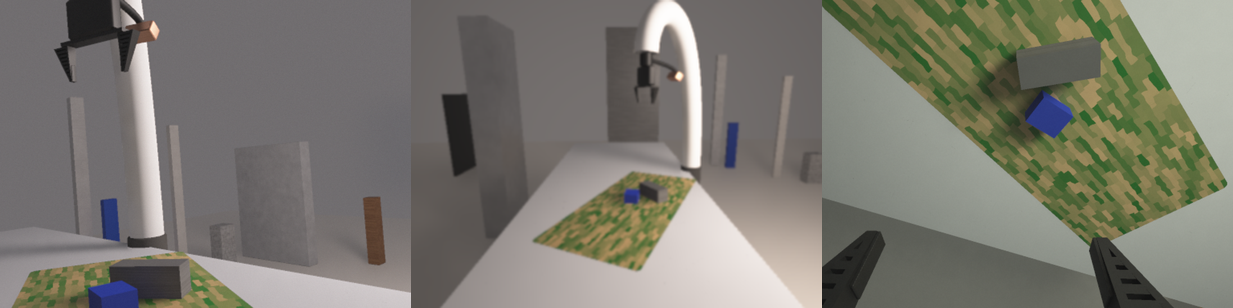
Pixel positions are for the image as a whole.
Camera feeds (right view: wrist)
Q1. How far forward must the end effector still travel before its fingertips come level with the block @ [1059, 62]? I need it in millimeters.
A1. Close to 269 millimeters.

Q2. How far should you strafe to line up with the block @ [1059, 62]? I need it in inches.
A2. 3 inches to the right to line up with the block @ [1059, 62].

